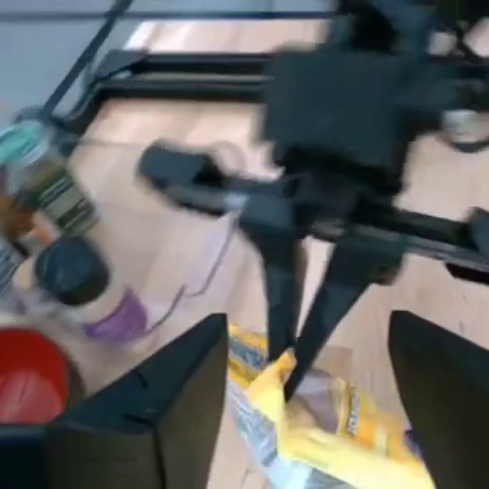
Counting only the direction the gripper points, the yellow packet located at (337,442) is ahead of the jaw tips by 4.7 cm.
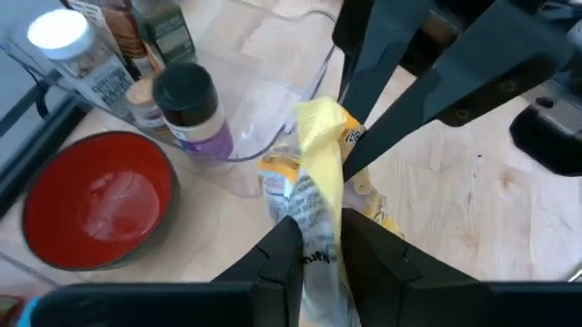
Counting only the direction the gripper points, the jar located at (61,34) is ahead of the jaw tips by 16.3 cm.
